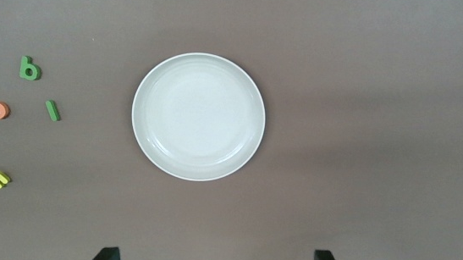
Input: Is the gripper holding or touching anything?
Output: No, the gripper doesn't appear to be holding or touching anything.
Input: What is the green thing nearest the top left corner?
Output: It is a small green letter that looks like a lowercase b.
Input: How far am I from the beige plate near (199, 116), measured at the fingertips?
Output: 36.2 cm.
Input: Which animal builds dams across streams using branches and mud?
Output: Beavers build dams across streams with branches and mud.
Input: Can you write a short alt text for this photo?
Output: A top-down view of an empty white plate on a grey-brown surface, with a few small colourful pieces at the left.
